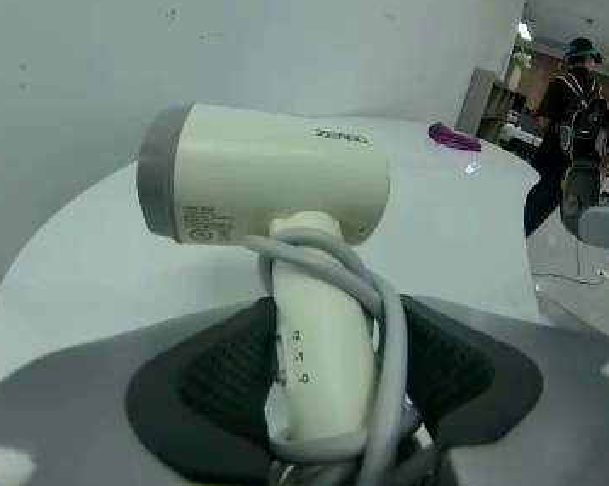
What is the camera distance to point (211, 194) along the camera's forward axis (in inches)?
4.01

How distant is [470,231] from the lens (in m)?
0.327

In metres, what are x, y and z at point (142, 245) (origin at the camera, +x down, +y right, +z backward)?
(0.009, -0.167, -0.250)

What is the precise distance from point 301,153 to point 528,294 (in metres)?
0.315

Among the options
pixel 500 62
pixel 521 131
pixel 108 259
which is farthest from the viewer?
pixel 521 131

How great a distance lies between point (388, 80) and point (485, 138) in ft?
4.528

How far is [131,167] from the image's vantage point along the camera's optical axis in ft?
1.134

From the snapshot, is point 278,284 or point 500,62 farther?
point 500,62

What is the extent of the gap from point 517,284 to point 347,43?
0.662 metres

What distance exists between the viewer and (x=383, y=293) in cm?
9.5

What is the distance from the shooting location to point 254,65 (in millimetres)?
447

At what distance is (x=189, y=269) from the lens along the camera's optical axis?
23.9 centimetres

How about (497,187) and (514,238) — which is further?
(497,187)

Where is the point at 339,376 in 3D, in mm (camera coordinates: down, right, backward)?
(44, 11, -83)

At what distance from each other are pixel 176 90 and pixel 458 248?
1.759ft

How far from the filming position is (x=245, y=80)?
0.461m

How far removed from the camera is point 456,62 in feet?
2.962

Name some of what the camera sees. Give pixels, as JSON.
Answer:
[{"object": "person", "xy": [579, 113]}]
